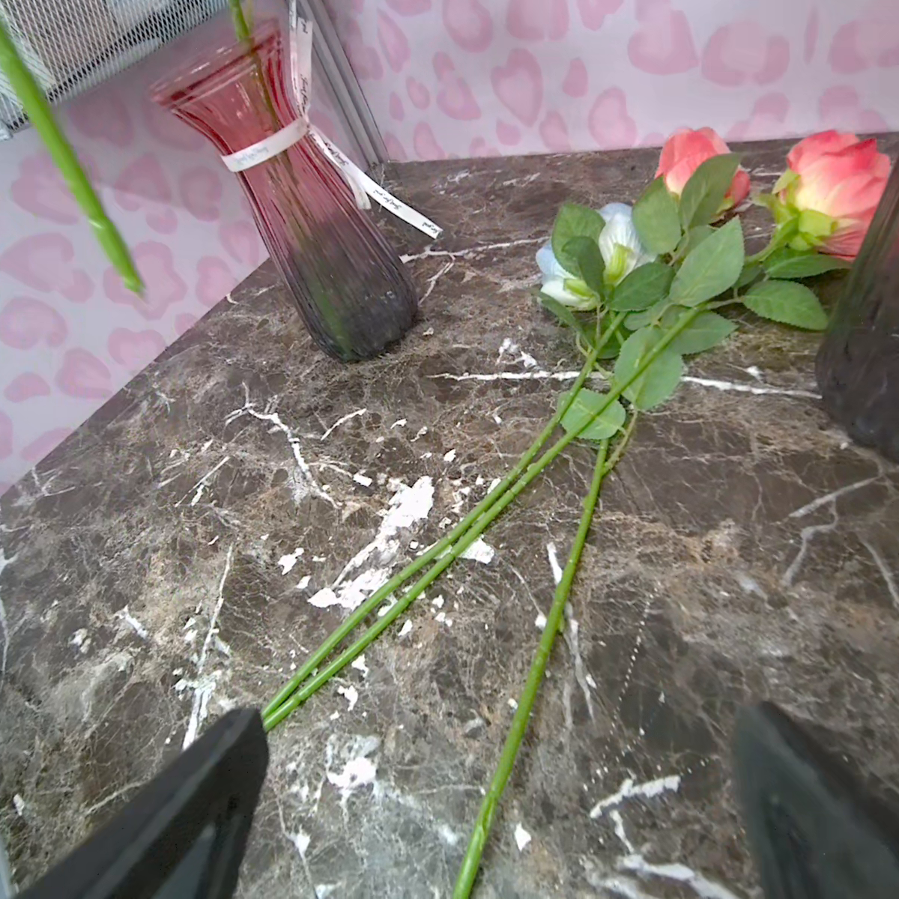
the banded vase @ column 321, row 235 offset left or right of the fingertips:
left 13.4 centimeters
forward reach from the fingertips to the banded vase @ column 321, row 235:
35.2 centimeters
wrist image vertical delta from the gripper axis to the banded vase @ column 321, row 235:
up 5.3 centimeters
